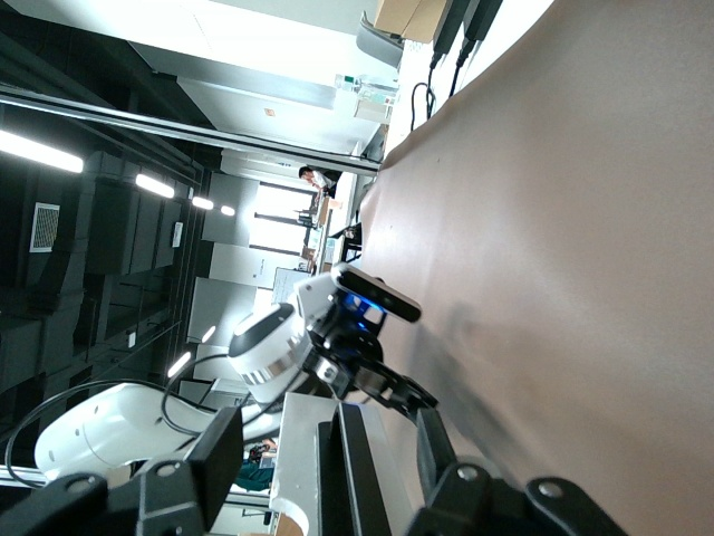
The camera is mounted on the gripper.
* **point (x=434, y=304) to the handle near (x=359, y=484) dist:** 0.461 m
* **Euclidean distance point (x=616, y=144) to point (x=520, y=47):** 0.236 m
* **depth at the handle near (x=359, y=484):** 0.162 m
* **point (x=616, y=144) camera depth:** 0.286 m
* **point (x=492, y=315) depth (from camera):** 0.425 m
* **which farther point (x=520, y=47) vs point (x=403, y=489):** Point (x=520, y=47)
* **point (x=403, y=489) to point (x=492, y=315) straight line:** 0.255 m
